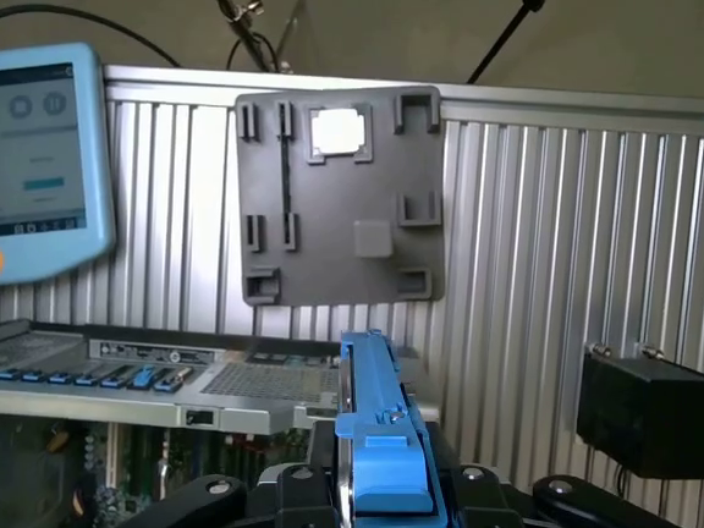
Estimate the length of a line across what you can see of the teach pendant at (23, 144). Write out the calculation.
Real size ~ 22.7 cm
Endpoints: (16, 49), (35, 280)
Size in pixels = sqrt((35 - 16)**2 + (280 - 49)**2) = 232 px
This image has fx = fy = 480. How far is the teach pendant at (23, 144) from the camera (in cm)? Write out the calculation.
Distance = focal length * real size / size in pixels = 480 * 22.7 / 232 = 47.0 cm
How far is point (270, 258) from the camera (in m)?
0.49
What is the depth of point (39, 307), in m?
0.51
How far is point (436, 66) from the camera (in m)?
1.29
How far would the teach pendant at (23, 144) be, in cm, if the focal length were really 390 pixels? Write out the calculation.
Distance = focal length * real size / size in pixels = 390 * 22.7 / 232 = 38.2 cm
